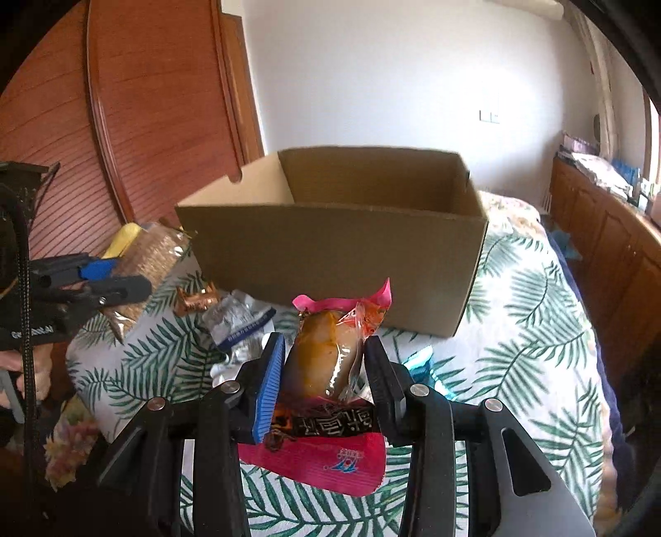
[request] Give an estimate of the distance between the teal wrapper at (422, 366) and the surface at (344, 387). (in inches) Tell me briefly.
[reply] Estimated: 4.2 inches.
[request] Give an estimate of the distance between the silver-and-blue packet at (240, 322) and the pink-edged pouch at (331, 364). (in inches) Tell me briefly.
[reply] Estimated: 6.1 inches.
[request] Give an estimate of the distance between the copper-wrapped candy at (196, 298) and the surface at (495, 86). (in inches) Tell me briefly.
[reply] Estimated: 83.5 inches.
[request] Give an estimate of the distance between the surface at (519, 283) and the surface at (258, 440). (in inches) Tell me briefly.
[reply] Estimated: 12.9 inches.
